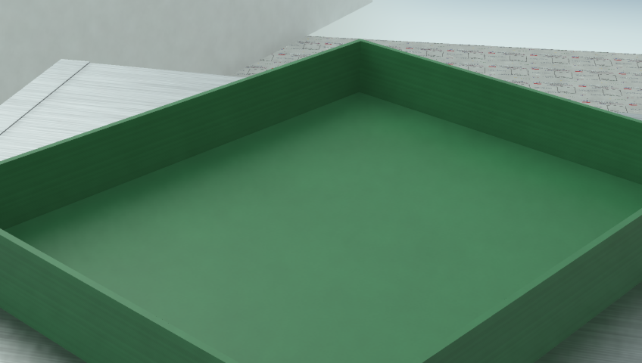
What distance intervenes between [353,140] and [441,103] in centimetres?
4.7

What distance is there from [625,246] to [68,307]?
173mm

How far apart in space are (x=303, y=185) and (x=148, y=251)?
75mm

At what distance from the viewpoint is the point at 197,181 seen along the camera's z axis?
437 mm

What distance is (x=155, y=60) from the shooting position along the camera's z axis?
4.193m

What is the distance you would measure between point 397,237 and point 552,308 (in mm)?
78

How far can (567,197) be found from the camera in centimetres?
43.0

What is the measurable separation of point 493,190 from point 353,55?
0.114m

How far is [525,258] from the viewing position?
38.7 cm

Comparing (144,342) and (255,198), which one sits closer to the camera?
(144,342)

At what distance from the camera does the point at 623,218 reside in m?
0.416

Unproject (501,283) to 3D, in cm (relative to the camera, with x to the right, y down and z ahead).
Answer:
(5.9, 3.3, 37.2)

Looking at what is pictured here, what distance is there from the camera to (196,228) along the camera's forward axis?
40.2 cm

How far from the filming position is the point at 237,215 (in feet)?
1.354

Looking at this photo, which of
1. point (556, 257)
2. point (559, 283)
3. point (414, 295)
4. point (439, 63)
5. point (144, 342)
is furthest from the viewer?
point (439, 63)

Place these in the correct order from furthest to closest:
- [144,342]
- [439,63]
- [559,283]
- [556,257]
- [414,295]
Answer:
[439,63] > [556,257] > [414,295] > [559,283] > [144,342]

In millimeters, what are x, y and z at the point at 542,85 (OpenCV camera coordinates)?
(893, -386, 4613)

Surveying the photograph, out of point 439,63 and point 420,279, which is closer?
point 420,279

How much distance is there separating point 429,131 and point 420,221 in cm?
8.5

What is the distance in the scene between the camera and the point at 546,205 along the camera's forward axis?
0.424 m

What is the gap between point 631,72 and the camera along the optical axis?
4.780m

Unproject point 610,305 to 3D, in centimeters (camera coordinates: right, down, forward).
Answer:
(9.3, 4.0, 36.6)
